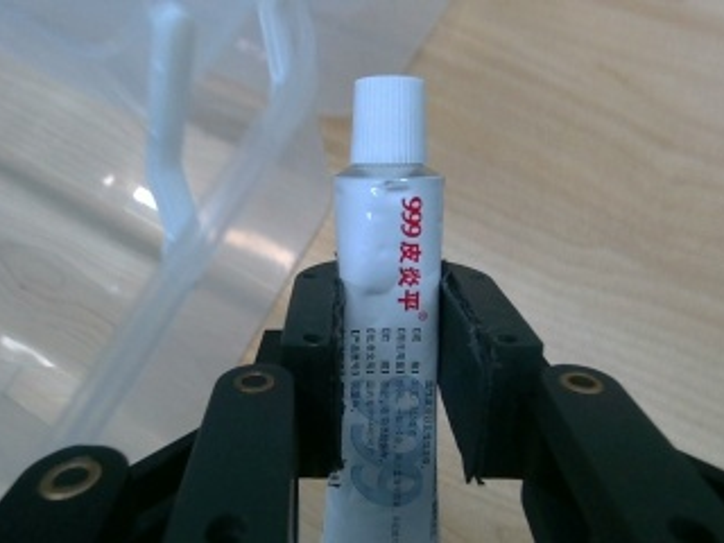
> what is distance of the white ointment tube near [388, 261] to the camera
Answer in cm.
Approximately 9.1 centimetres.
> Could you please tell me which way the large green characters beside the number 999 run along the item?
The large characters beside the number 999 are red, not green, and they run lengthwise along the item.
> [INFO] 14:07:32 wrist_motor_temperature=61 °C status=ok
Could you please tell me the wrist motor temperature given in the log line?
The wrist motor temperature in the log line is 61 °C.
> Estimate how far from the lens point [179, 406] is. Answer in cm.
Depth: 22.0 centimetres.
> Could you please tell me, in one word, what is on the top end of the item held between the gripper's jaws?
Cap
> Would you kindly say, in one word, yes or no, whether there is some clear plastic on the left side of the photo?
Yes
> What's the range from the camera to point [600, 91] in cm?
Close to 25.4 centimetres.
